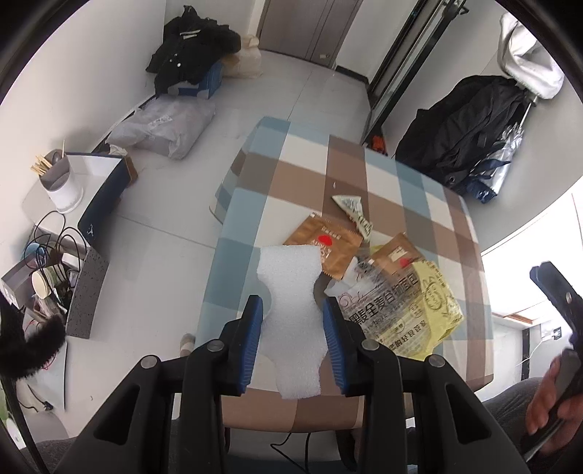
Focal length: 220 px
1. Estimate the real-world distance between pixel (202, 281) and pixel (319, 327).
~22 inches.
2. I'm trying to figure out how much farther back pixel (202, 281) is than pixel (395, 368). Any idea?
~21 inches.
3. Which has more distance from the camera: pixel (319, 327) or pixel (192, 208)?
Pixel (192, 208).
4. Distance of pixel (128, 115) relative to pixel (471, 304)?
~52 inches.
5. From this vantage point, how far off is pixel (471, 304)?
~10 inches.
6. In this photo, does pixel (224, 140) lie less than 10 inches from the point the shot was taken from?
No.
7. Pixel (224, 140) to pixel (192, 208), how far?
~15 inches.
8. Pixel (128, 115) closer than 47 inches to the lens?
Yes.
